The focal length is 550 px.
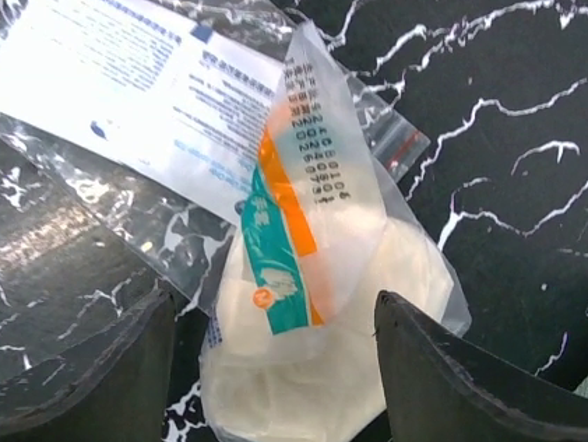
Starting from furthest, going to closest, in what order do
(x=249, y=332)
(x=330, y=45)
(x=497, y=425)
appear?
(x=330, y=45) → (x=249, y=332) → (x=497, y=425)

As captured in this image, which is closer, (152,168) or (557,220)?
(152,168)

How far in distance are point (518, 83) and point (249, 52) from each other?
9.6 cm

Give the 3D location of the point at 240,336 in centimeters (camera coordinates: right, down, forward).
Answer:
(-1.5, 3.3, 15.4)

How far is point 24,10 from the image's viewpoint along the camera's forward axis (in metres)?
0.171

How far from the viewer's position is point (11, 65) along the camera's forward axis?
0.165 m

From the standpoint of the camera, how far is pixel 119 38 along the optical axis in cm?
16.9

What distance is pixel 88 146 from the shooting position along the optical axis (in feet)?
0.544

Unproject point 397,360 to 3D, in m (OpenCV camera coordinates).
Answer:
(0.023, 0.031, 0.120)

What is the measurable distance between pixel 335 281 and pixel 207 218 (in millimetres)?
46

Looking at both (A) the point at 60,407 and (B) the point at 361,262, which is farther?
(B) the point at 361,262

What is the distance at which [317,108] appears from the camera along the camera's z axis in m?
0.162

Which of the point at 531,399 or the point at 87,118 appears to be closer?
the point at 531,399

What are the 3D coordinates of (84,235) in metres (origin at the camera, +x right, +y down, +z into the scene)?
(-0.065, 0.005, 0.168)

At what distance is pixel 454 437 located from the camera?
8.2 centimetres

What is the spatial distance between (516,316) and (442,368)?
0.355ft

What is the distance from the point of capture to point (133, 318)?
0.398ft

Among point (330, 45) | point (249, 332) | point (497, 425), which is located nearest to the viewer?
point (497, 425)

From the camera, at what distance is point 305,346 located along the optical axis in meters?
0.158

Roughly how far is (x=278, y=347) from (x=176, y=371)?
1.41 inches

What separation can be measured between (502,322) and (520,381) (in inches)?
4.16

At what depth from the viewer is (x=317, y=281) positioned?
0.160 meters
